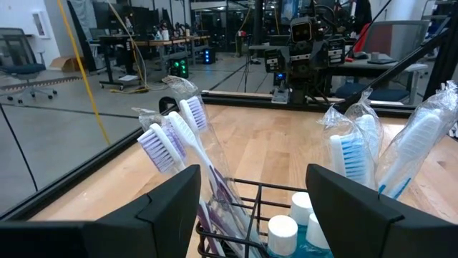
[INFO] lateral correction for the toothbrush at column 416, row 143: 4 in right
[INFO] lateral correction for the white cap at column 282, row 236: 1 in right
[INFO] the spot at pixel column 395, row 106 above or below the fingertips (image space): above
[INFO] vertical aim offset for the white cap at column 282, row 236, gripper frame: 3 in down
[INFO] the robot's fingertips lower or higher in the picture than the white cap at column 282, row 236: higher
